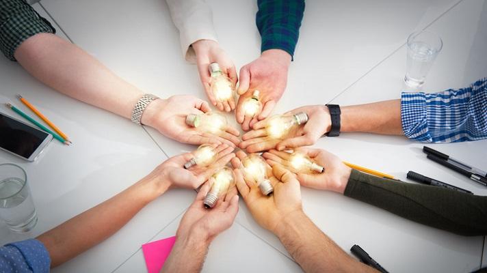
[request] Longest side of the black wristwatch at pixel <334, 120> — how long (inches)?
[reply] around 3 in
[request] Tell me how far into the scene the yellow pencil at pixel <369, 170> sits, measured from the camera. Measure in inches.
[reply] around 43 in
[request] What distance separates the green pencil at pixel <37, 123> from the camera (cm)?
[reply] around 113 cm
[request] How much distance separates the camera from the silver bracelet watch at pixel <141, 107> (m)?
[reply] around 1.14 m
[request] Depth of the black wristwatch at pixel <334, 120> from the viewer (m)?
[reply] around 1.13 m
